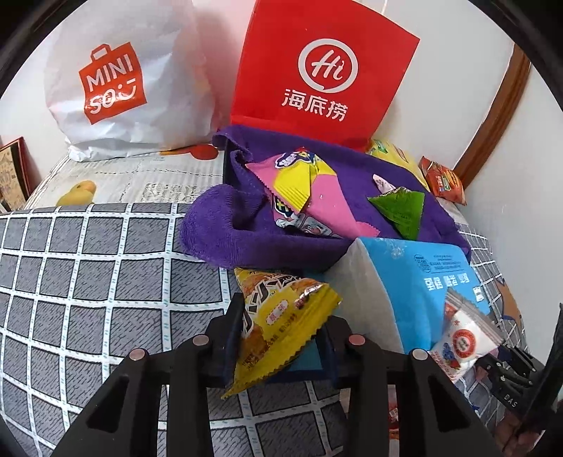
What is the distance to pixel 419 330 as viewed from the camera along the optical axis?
0.096 meters

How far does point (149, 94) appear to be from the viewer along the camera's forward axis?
6.67 inches

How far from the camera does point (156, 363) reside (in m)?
0.063

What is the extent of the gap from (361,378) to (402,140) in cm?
54.9

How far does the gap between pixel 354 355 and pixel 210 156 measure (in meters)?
0.277

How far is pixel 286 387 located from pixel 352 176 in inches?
11.57

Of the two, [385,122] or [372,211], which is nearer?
[372,211]

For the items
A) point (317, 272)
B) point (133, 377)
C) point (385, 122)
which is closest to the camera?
point (133, 377)

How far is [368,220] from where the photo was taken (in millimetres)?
245

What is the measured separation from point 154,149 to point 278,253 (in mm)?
234

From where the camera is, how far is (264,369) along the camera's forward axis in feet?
0.248

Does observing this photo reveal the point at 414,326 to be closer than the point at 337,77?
Yes

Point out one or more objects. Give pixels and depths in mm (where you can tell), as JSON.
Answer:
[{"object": "blue tissue pack", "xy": [405, 292], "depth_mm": 110}, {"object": "purple towel", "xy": [239, 232], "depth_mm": 133}, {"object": "pink-and-yellow packet", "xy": [299, 183], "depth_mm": 141}, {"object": "green triangular packet", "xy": [401, 207], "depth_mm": 222}, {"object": "grey checked cover", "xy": [88, 264]}, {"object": "yellow triangular snack packet", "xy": [278, 316], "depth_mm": 83}]

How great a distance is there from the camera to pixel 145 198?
186 millimetres

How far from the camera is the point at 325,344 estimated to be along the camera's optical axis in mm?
79

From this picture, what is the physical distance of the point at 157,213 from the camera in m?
0.165

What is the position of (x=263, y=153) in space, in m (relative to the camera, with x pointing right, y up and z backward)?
(-0.019, 0.124, -0.280)

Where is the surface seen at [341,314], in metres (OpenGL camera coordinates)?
(0.047, -0.051, -0.146)
